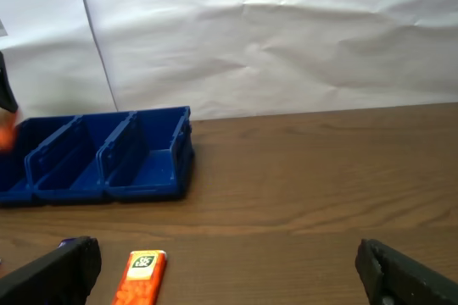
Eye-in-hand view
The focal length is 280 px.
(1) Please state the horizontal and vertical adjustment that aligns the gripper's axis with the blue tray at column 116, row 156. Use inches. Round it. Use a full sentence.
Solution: To line the gripper up with the blue tray at column 116, row 156 in its own frame, it should move 7 in to the left and 4 in down.
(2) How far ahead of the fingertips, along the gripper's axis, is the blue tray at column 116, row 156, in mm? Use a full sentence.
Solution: Depth-wise, along the approach, the blue tray at column 116, row 156 lies in front of the fingers by 265 mm.
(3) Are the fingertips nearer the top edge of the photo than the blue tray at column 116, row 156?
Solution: No.
